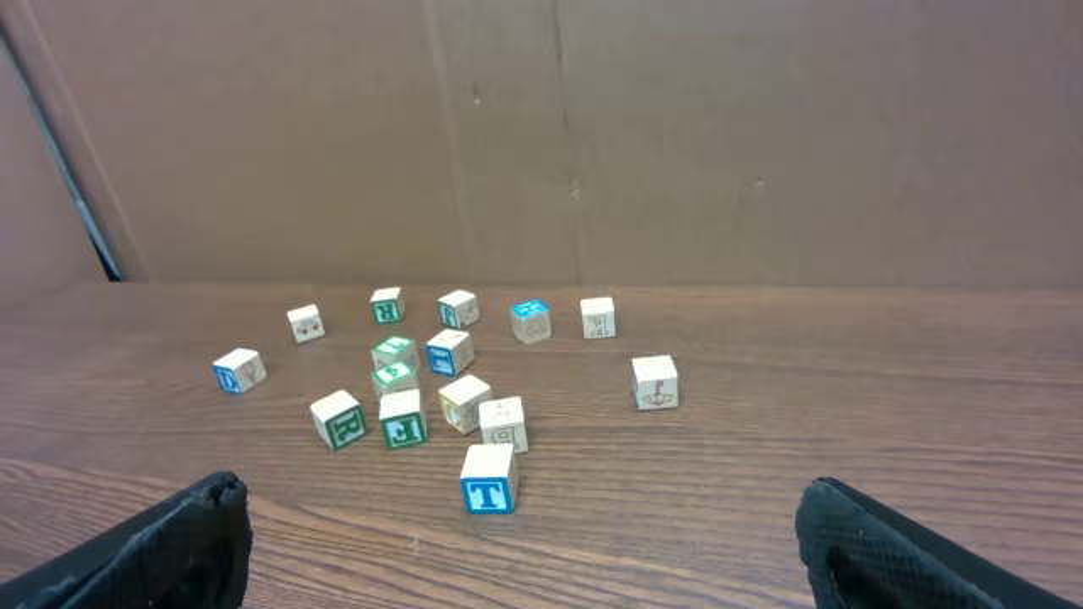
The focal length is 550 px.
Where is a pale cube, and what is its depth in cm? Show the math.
Location: (652, 369)
Endpoints: (655, 357), (655, 408)
Size in the image = 408 - 357 = 51 px
Real size: about 3.8 cm
Distance = focal length * real size / size in the image = 550 * 3.8 / 51 = 41.0 cm
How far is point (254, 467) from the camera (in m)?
0.41
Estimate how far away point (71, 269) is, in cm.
91.7
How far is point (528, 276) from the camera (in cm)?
66.9
